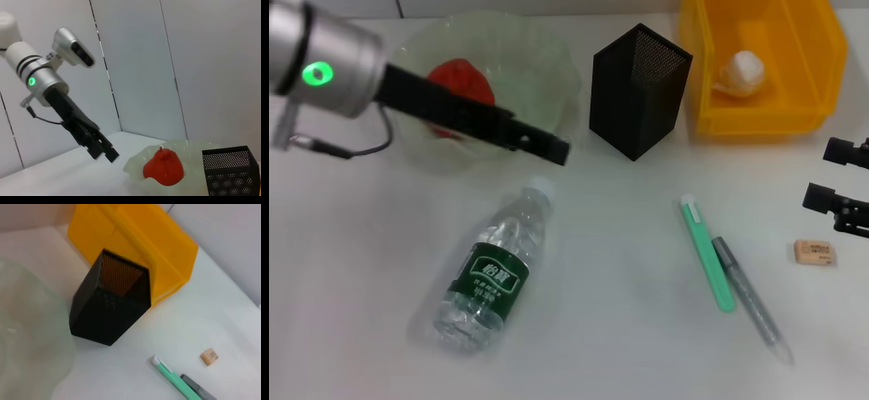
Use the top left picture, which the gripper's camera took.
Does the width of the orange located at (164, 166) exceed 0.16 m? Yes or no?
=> No.
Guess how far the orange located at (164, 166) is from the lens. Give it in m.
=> The orange located at (164, 166) is at a depth of 0.532 m.
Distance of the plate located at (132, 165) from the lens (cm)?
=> From the lens, the plate located at (132, 165) is about 56.6 cm away.
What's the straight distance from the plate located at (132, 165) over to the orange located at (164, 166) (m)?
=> Straight-line distance, the plate located at (132, 165) to the orange located at (164, 166): 0.077 m.
